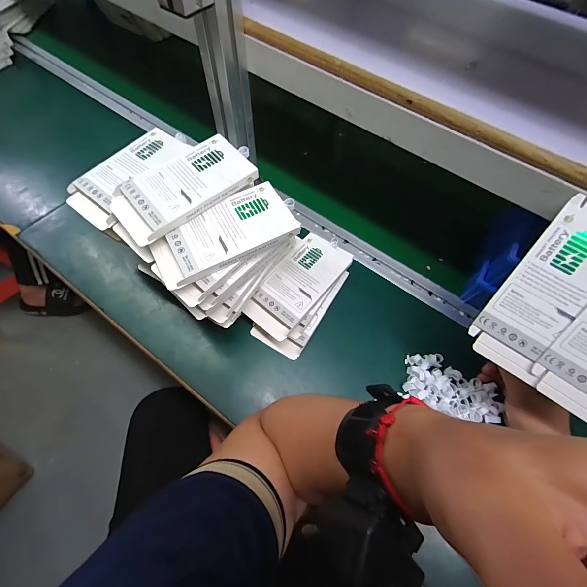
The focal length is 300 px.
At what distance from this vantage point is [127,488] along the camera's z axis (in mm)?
515

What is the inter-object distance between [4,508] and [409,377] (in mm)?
1247

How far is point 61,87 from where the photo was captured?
674mm

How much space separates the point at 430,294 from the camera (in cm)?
46.0

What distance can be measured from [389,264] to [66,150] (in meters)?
0.74

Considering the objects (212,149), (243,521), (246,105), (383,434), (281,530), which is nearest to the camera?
(383,434)

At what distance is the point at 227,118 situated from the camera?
0.41m

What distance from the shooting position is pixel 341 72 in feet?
1.04

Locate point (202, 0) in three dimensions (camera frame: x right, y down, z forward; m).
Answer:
(-0.090, -0.288, 0.291)

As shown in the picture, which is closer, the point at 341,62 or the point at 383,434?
the point at 383,434

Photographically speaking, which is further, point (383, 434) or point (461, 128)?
point (461, 128)

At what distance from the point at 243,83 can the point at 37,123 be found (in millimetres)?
582

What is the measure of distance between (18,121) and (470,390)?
1.00 m

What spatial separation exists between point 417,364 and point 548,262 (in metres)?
0.19

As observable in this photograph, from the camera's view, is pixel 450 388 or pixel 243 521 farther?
pixel 450 388

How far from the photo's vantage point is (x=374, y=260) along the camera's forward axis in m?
0.48

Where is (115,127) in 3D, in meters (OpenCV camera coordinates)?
(-0.415, -0.388, 0.690)

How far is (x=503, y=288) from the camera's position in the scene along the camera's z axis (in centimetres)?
28.3

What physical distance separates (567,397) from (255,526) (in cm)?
28.9

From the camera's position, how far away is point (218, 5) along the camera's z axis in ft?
1.00

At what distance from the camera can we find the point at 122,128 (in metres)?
0.69

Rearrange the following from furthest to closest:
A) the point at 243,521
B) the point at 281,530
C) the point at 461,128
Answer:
the point at 461,128 → the point at 281,530 → the point at 243,521

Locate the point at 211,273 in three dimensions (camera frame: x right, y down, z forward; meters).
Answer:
(-0.085, -0.021, 0.308)
